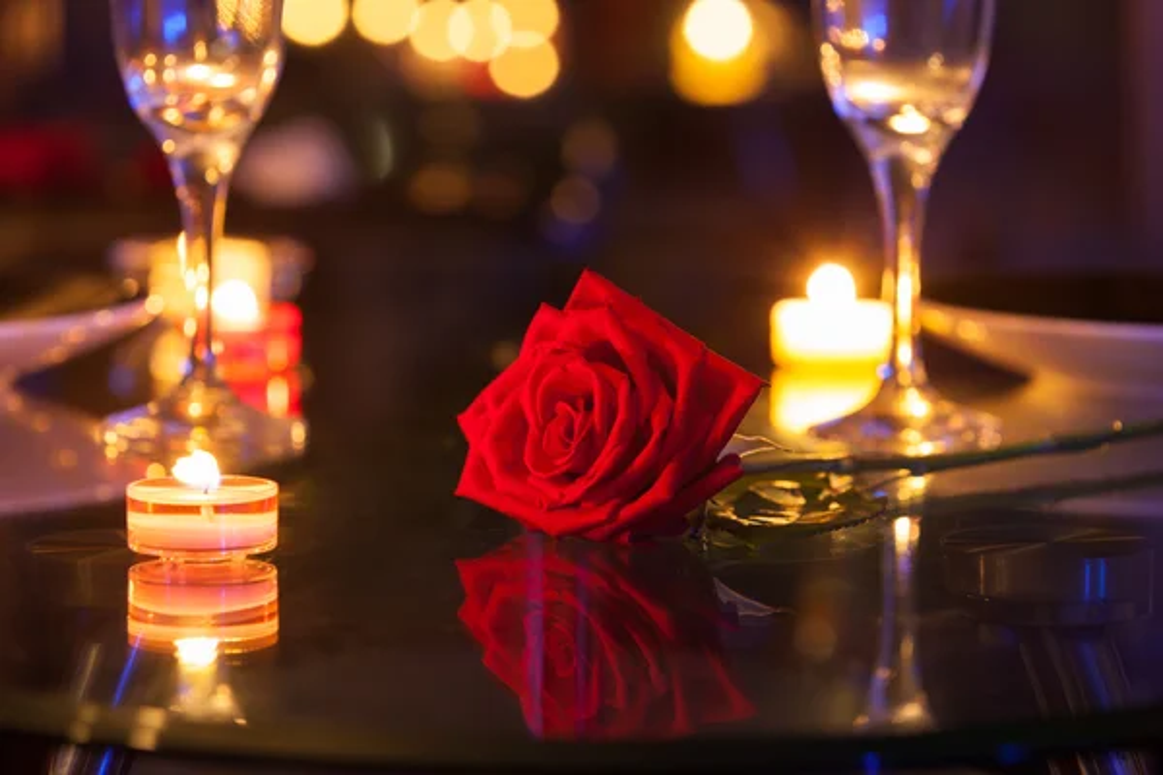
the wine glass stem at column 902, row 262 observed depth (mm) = 938
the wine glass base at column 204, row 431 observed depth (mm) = 936
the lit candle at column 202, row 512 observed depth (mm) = 736
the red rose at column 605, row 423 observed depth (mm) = 742
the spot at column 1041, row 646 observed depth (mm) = 662
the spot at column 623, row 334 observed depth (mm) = 744
